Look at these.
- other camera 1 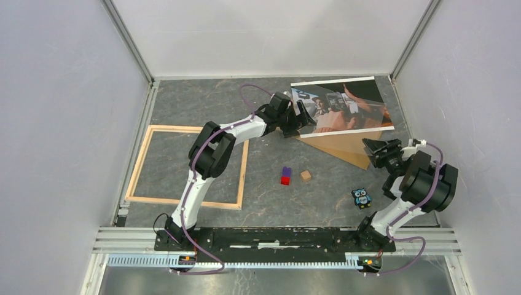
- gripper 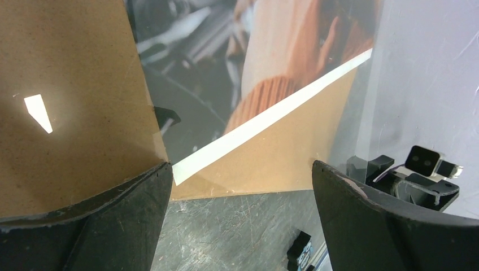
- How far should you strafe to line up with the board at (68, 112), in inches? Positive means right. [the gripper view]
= -3.0
